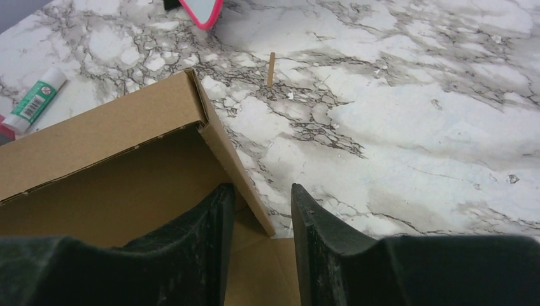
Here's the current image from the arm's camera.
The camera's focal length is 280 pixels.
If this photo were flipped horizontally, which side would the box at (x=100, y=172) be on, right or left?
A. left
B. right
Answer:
B.
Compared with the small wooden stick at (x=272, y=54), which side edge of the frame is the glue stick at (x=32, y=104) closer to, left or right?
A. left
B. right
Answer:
A.
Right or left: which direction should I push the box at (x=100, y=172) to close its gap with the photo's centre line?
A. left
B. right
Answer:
B.
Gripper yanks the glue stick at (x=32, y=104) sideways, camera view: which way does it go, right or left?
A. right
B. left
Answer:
A.
